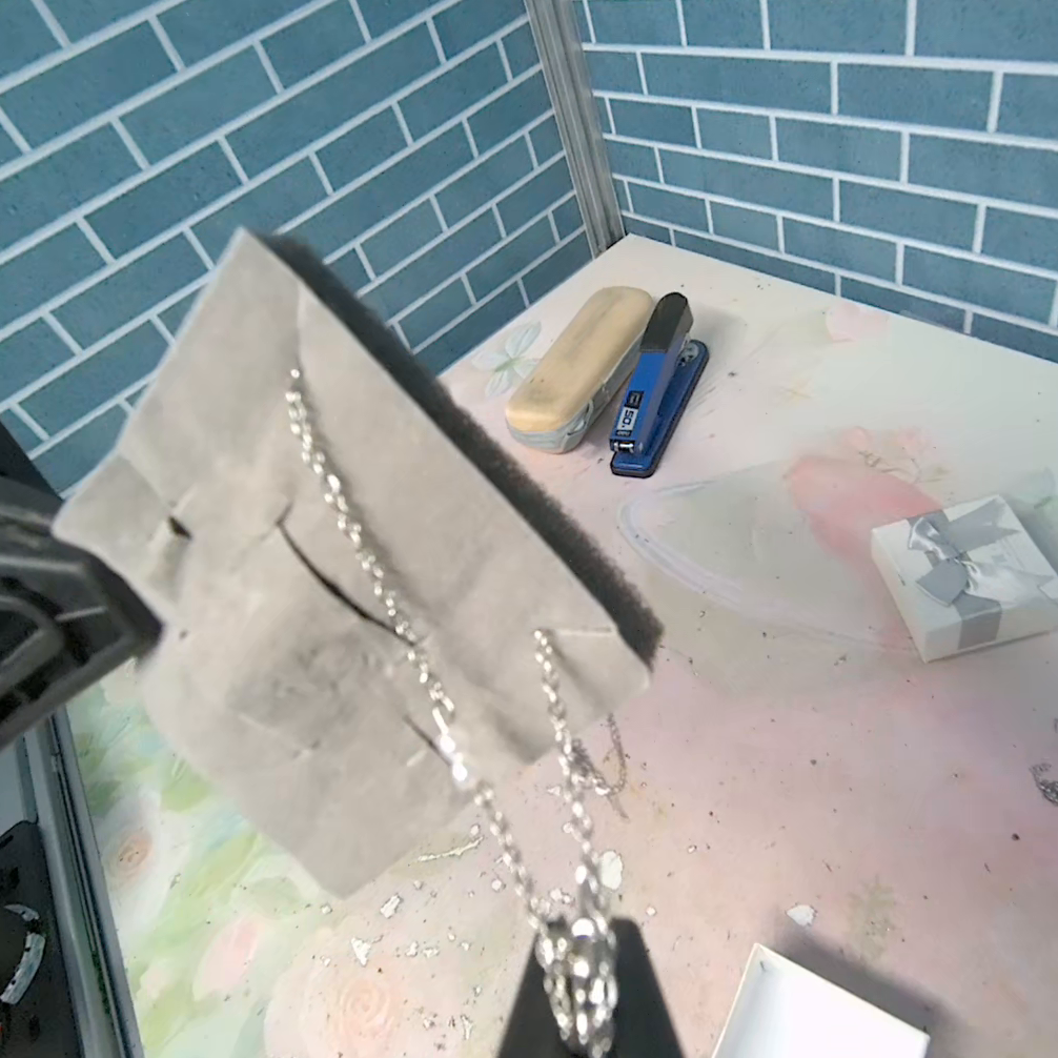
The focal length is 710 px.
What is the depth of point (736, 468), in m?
0.54
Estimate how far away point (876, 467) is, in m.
0.51
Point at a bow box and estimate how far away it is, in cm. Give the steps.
Location: (972, 581)
Endpoints: (951, 506), (991, 644)
Size in pixels = sqrt((991 - 951)^2 + (644 - 506)^2) = 144 px
Physical size: about 7.8 cm
Depth = focal length * physical size / size in pixels = 710 * 7.8 / 144 = 38.5 cm
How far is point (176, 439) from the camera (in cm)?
9.5
